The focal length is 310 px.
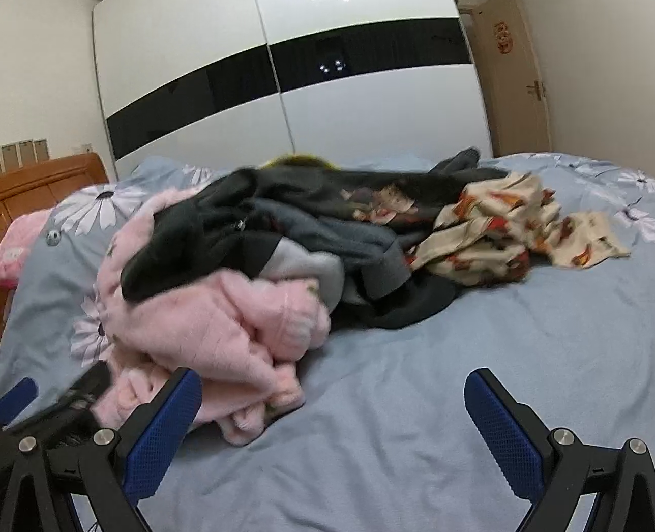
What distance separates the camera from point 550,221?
0.354m

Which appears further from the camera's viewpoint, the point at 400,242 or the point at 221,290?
the point at 400,242

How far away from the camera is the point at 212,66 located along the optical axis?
131.7cm

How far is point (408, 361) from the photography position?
0.257 meters

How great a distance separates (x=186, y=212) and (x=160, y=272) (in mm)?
56

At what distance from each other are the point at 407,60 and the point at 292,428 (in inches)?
65.33

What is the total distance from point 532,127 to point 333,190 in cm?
290.5

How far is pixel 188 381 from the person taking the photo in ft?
0.317

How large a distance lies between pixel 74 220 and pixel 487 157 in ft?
5.832

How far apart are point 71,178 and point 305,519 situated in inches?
62.71

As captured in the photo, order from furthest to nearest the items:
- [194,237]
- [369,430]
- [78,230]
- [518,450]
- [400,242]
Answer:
[78,230] > [400,242] > [194,237] > [369,430] > [518,450]

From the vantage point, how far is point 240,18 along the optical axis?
120.7cm

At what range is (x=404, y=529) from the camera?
132 millimetres

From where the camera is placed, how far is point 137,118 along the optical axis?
1412 millimetres

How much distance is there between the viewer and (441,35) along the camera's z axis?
122.8 centimetres

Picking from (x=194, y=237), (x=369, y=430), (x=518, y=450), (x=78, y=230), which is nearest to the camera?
(x=518, y=450)

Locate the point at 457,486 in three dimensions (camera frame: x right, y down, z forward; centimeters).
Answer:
(8.2, 13.8, 14.7)

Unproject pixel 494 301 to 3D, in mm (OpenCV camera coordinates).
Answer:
(177, 37, 296)

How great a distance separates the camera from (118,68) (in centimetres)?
127.5

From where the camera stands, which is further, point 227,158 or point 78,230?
point 227,158

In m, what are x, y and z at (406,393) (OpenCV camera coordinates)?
(0.063, 0.101, 0.227)

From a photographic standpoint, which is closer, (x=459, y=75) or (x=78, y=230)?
(x=78, y=230)

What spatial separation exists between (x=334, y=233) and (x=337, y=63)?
139.9cm
